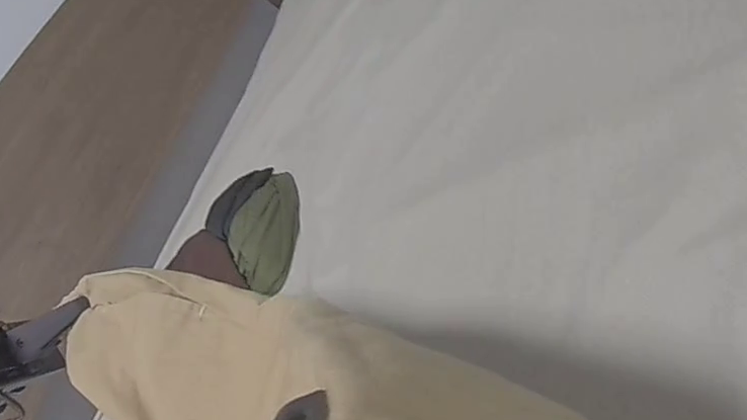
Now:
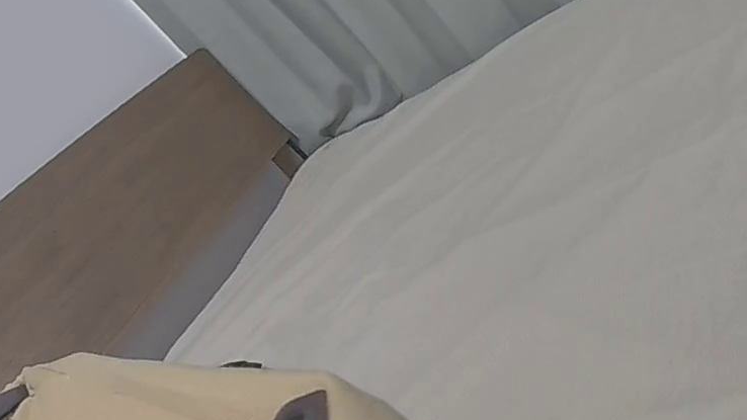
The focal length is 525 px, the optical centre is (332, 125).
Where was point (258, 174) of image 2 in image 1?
[245, 8]
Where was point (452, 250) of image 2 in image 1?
[441, 5]
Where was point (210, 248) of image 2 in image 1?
[213, 89]
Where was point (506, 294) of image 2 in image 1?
[500, 24]
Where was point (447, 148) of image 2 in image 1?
out of view
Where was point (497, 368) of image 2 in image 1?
[500, 94]
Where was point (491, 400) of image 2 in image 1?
[498, 124]
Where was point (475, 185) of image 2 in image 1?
out of view
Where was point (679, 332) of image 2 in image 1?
[688, 3]
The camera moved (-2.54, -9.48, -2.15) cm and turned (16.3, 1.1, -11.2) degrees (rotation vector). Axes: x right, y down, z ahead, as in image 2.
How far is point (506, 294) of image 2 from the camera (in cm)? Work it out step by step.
In image 1: (500, 24)
Lens distortion: too large to triangulate
Depth by eye: about 48.8 cm
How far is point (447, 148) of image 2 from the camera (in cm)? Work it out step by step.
In image 1: out of view, so can't triangulate
Depth by eye: about 90.4 cm
